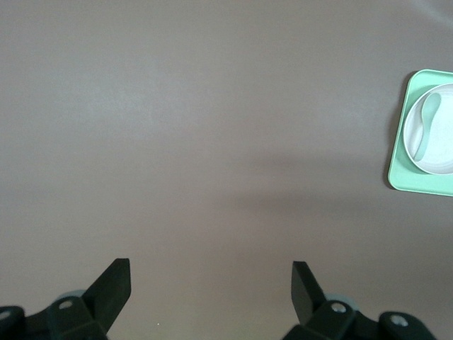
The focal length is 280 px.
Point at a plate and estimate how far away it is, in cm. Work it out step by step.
Location: (436, 162)
Edges: (427, 91), (427, 172)
Size in pixels = 172 - 91 = 81 px
True size ≈ 18.2 cm
Distance = focal length · true size / size in pixels = 280 · 18.2 / 81 = 62.9 cm
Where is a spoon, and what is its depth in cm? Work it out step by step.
Location: (432, 104)
Edges: (414, 160), (434, 93)
Size in pixels = √((434 - 414)² + (160 - 93)²) = 70 px
True size ≈ 15.2 cm
Distance = focal length · true size / size in pixels = 280 · 15.2 / 70 = 60.8 cm
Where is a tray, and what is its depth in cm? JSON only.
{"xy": [406, 177], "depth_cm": 62.7}
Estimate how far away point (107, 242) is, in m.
0.617
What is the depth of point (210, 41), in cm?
56.6
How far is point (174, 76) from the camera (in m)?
0.572
